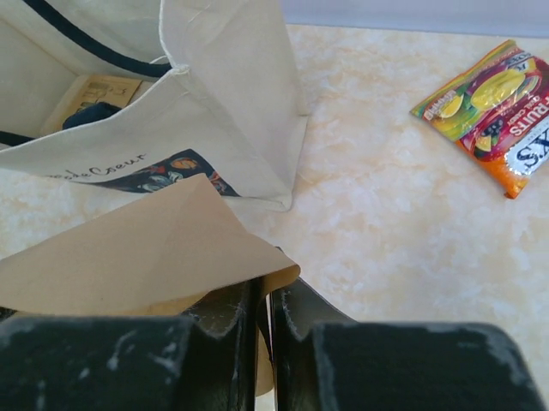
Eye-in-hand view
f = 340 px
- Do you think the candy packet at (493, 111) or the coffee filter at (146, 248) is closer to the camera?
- The coffee filter
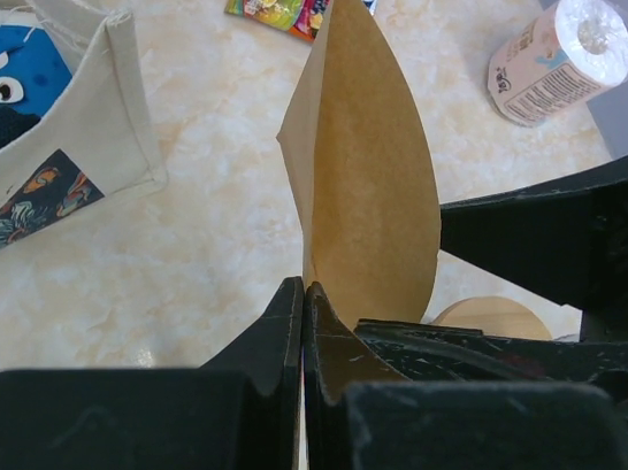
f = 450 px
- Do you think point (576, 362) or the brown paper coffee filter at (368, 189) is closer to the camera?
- Point (576, 362)
